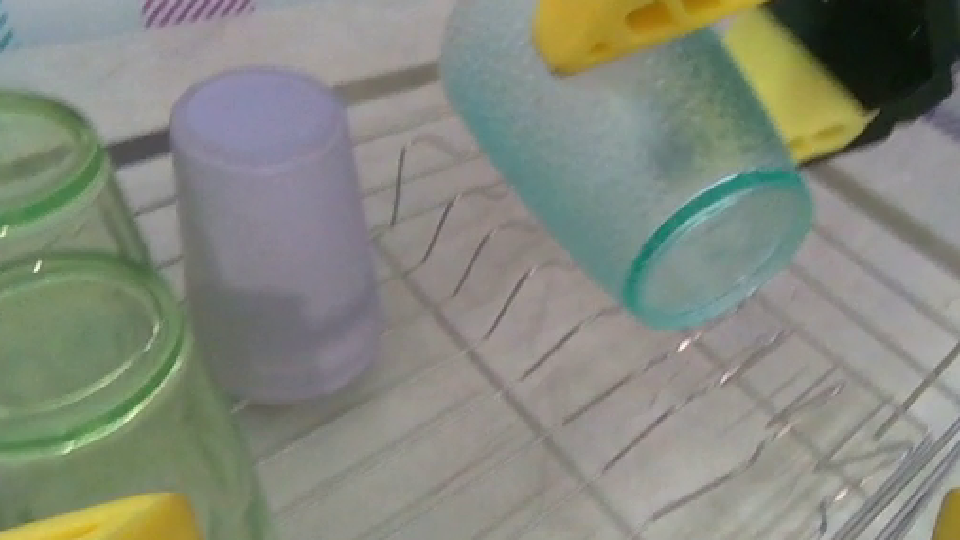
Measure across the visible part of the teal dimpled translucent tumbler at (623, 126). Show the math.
Physical size ≈ 6.6 cm
Edges: (528, 208), (723, 42)
Apparent size = √((723 - 528)² + (208 - 42)²) = 256 px
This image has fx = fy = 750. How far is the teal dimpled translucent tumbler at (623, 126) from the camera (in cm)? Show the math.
Depth = focal length · physical size / apparent size = 750 · 6.6 / 256 = 19.3 cm
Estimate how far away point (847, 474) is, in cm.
39.1
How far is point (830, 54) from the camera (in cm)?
21.5
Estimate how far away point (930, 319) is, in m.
0.49
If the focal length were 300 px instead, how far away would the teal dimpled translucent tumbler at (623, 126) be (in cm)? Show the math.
Depth = focal length · physical size / apparent size = 300 · 6.6 / 256 = 7.7 cm
